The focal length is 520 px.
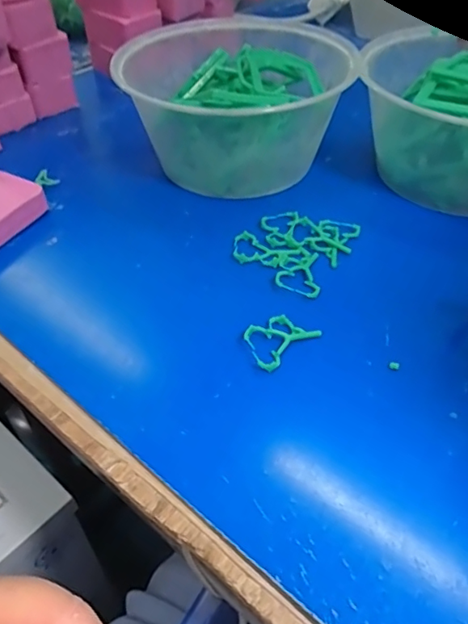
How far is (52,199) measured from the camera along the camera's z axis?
368 mm

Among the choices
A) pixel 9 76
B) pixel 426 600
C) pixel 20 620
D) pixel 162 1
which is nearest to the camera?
pixel 20 620

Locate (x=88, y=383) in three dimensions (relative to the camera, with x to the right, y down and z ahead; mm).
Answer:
(-72, 35, 257)

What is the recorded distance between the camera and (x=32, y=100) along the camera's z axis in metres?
0.446

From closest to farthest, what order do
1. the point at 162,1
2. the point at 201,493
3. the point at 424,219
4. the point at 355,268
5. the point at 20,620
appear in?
the point at 20,620 → the point at 201,493 → the point at 355,268 → the point at 424,219 → the point at 162,1

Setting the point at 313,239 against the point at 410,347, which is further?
the point at 313,239

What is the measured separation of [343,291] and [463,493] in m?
0.125

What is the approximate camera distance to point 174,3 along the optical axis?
1.591ft

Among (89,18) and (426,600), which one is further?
(89,18)

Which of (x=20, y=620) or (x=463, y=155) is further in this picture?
(x=463, y=155)

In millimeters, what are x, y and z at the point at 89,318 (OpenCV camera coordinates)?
(-80, 4, 290)

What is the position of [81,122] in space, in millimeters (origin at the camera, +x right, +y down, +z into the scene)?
(-136, -170, 465)

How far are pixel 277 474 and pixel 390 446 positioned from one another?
0.053 metres

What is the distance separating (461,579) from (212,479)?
10.0 cm

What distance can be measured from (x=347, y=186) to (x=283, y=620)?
0.950 feet

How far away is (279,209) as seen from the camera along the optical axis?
14.02 inches

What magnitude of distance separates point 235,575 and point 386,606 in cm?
5.5

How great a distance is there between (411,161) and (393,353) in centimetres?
15.9

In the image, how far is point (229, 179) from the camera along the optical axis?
36.3 centimetres

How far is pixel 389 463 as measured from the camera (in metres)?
0.230

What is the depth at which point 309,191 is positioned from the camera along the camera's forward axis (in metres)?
0.376

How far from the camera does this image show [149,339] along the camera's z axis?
0.281 m

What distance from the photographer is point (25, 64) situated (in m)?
0.428
